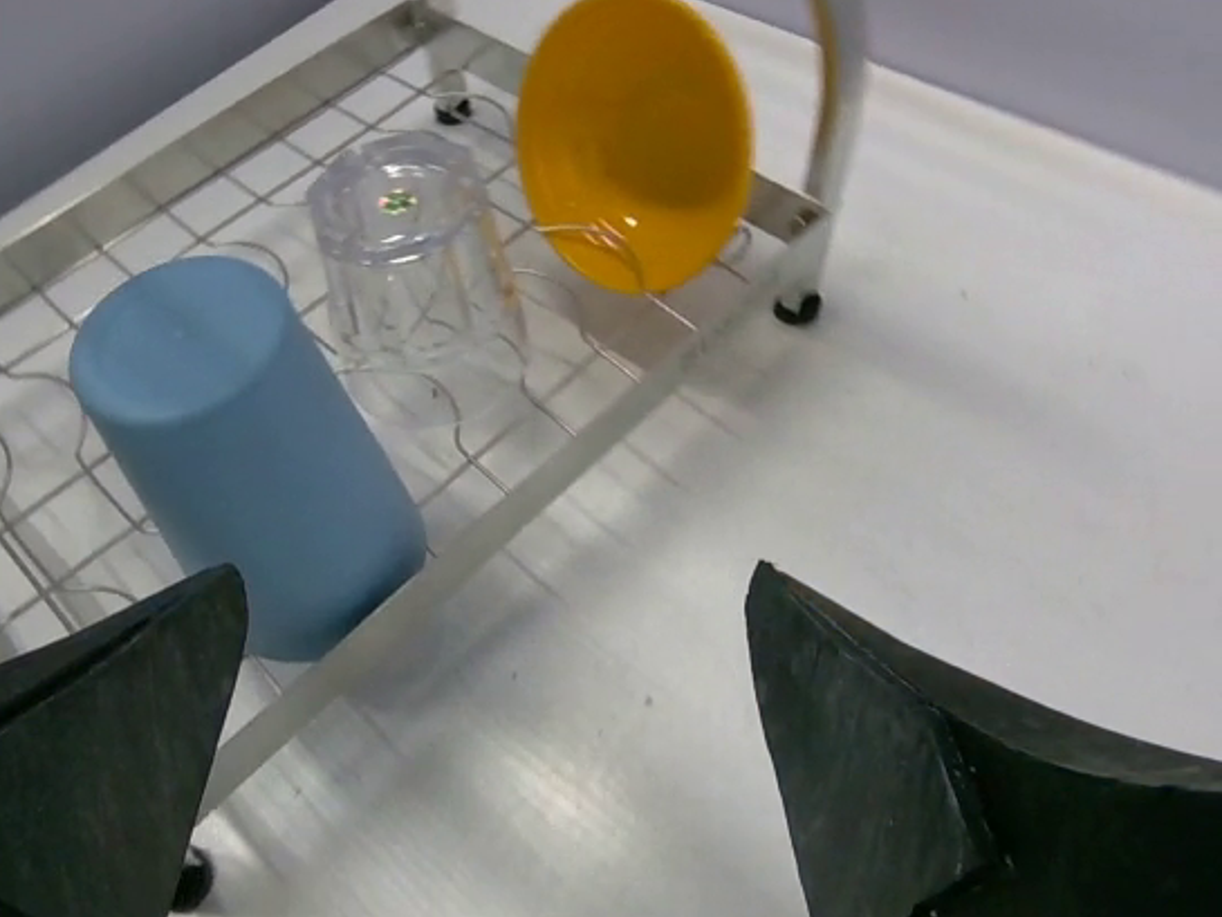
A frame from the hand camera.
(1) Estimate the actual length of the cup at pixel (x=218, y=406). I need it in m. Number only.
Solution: 0.129
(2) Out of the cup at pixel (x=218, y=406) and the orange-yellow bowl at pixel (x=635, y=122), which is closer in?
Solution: cup
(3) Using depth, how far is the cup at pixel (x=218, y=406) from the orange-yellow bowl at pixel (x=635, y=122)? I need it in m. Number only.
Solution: 0.270
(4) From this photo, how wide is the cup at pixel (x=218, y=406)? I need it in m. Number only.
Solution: 0.067
